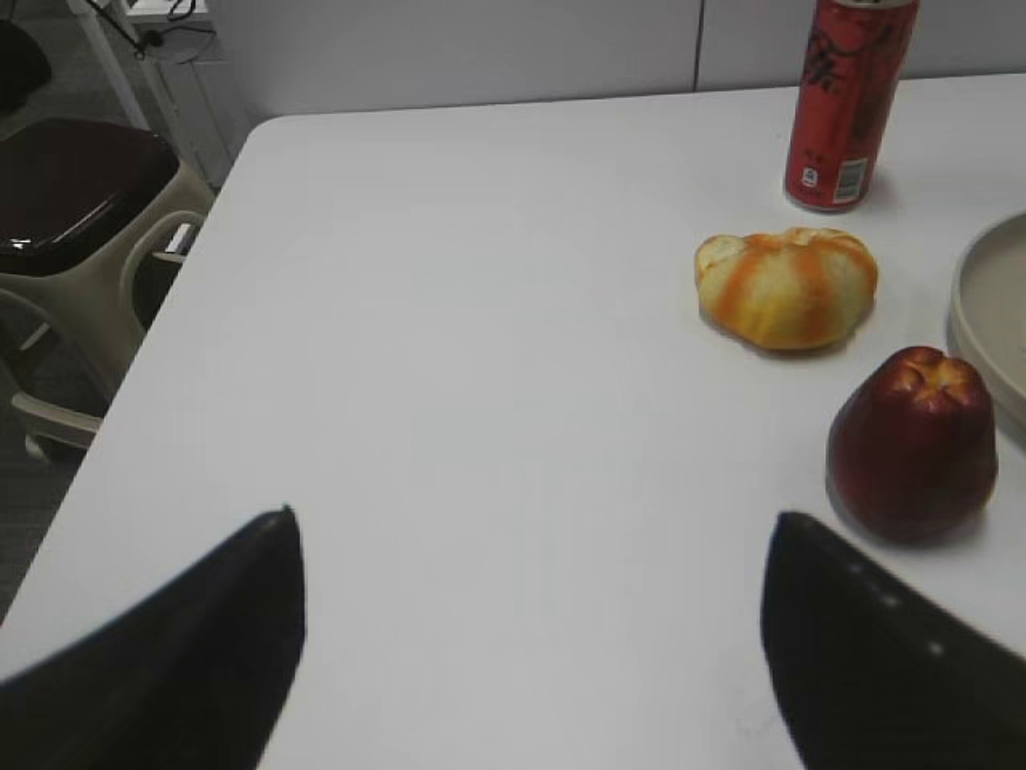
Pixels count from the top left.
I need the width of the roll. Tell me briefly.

About 9.8 cm across.

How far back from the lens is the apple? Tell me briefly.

32.9 cm or so.

